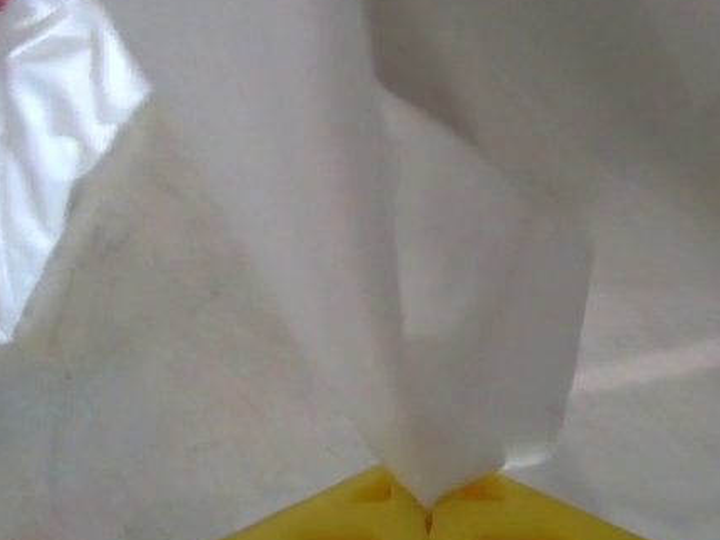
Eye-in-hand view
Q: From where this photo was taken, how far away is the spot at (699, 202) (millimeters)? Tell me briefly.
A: It's 171 mm away.
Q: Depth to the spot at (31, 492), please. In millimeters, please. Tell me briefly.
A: 455 mm.
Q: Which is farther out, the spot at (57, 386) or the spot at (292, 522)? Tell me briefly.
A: The spot at (57, 386) lies farther out.
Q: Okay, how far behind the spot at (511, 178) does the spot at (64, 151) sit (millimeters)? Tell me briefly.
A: 113 mm more distance.
